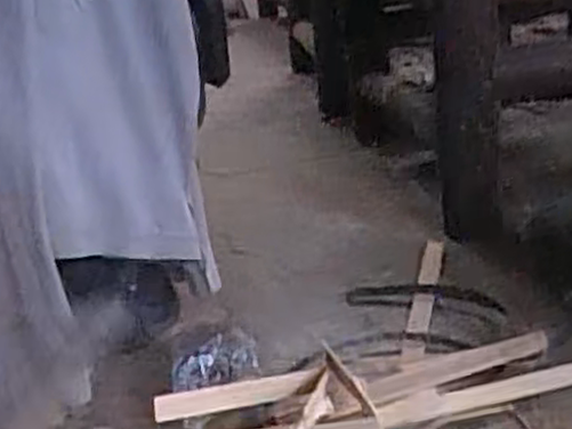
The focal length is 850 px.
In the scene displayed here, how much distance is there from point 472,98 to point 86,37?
0.767m

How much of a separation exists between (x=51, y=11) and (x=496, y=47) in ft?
2.371

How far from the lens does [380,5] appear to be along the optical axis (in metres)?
1.583

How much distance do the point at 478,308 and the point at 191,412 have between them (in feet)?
1.110

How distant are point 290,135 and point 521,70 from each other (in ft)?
1.731

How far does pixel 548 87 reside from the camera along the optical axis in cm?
124.7

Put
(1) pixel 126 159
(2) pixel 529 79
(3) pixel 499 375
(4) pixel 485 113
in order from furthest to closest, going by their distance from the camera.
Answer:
(4) pixel 485 113
(2) pixel 529 79
(3) pixel 499 375
(1) pixel 126 159

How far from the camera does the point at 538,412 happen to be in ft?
2.502

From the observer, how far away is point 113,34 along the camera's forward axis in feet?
2.387

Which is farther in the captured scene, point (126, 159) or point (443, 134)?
point (443, 134)

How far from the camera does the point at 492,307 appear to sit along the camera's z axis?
919 mm

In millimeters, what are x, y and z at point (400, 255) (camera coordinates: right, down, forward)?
(145, 52, 1071)

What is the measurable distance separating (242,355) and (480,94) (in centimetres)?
65.7

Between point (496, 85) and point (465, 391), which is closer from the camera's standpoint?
point (465, 391)

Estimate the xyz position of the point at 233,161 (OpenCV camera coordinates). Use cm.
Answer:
(-10.1, -10.2, 163.7)

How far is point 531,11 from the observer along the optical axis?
1150 millimetres

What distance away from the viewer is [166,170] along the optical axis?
71.0 centimetres

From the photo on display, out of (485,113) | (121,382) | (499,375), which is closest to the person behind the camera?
(499,375)

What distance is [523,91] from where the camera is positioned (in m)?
1.271

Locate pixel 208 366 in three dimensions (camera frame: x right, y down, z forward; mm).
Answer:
(-77, 152, 842)

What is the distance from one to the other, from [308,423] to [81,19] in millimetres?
387

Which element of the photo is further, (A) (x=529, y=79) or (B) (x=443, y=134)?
(B) (x=443, y=134)

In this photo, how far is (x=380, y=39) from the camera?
1684 millimetres
